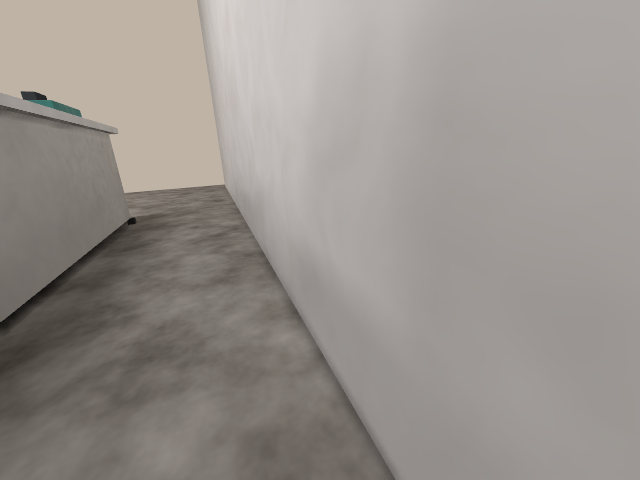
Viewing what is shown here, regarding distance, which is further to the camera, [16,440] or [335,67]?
[16,440]

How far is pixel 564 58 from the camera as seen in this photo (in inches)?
7.29

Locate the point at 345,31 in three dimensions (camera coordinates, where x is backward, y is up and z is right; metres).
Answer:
(-0.436, 0.324, 0.040)

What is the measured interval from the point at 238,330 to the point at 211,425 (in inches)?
14.03

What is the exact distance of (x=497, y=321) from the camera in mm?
263

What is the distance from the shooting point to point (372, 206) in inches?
17.37

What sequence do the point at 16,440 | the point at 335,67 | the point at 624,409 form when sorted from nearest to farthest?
the point at 624,409
the point at 335,67
the point at 16,440

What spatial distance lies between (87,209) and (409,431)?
7.137 ft

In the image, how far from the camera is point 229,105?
229.7cm

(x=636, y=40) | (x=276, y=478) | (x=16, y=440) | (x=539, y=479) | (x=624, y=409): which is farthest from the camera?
(x=16, y=440)

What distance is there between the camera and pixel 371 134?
1.353 ft

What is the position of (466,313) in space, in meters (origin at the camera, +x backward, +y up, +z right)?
(-0.296, -0.078, 0.155)

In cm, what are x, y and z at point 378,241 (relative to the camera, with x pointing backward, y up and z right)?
(-44.0, -0.2, 9.2)

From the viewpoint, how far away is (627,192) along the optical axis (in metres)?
0.167

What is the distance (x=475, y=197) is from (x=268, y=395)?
0.678 meters

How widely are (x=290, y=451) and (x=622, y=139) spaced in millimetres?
681

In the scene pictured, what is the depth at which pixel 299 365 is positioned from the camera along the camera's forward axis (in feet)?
2.628

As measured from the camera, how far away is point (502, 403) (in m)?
0.272

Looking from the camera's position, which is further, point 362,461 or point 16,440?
point 16,440

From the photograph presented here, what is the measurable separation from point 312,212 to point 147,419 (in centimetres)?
63.0

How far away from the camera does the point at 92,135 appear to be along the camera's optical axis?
2.070 metres

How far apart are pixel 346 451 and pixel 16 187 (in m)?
1.602

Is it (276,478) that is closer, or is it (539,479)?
(539,479)
